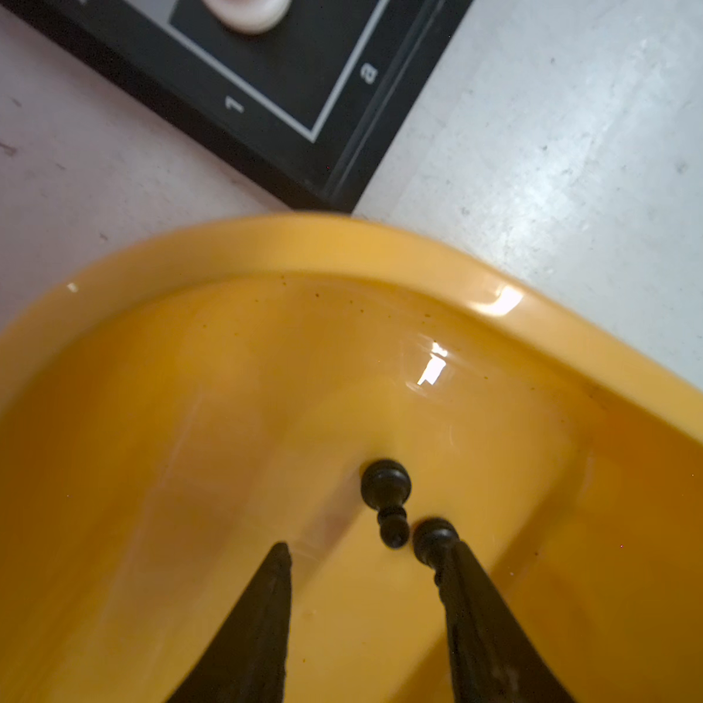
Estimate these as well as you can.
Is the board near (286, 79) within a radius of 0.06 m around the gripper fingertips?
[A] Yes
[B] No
B
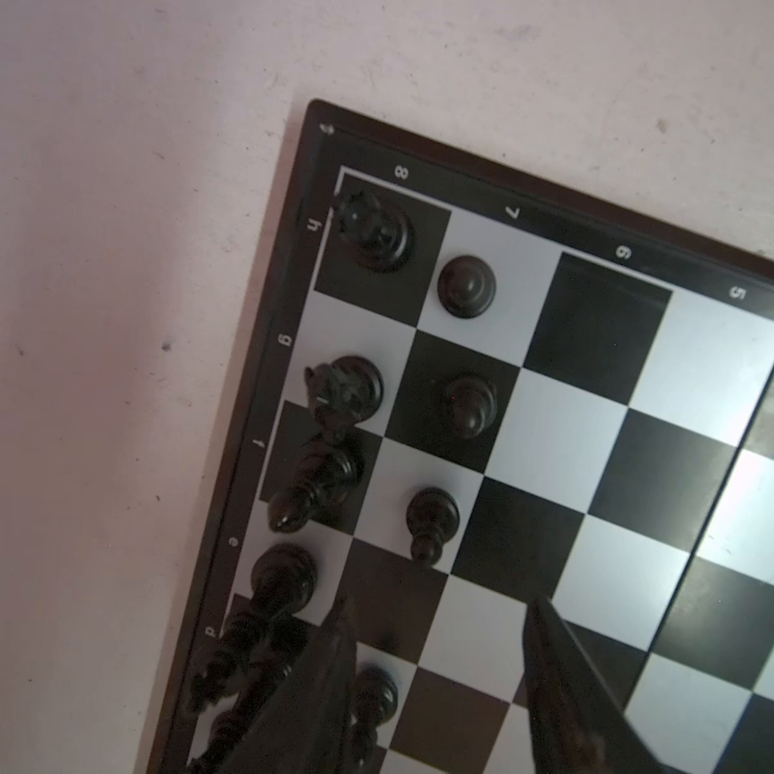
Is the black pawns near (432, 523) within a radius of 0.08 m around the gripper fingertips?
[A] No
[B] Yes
B
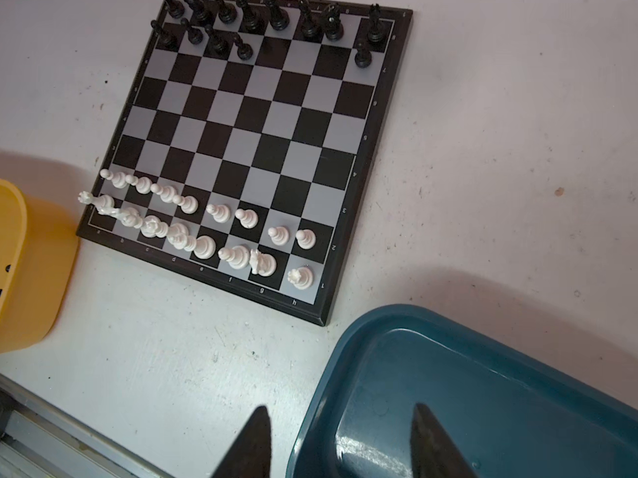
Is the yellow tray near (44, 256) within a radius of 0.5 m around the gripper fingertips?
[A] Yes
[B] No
A
